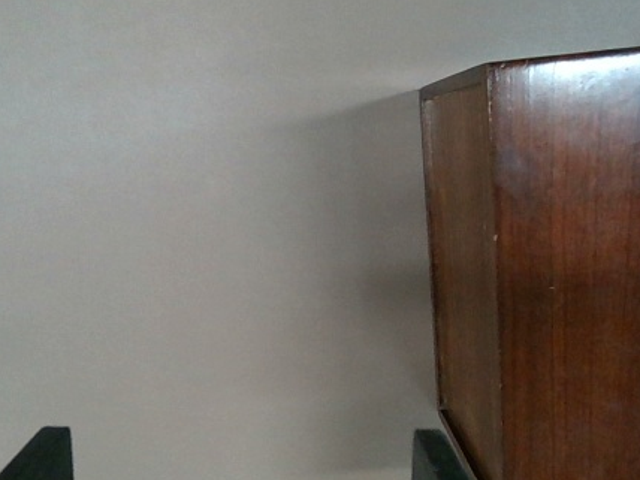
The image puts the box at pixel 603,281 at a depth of 15.7 in.
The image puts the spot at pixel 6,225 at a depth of 23.2 in.
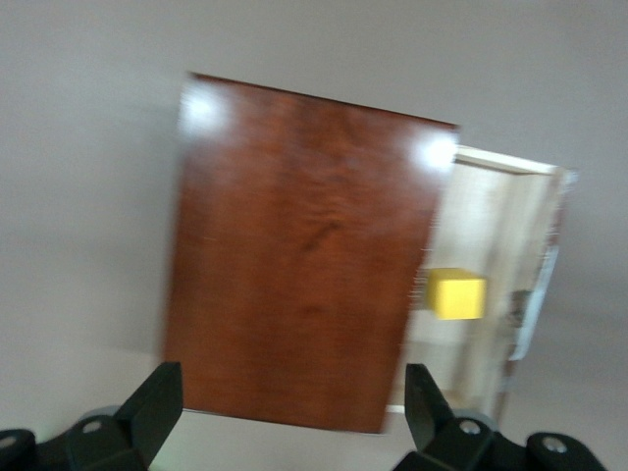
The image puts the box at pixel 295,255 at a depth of 14.9 in.
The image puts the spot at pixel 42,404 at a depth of 24.7 in.
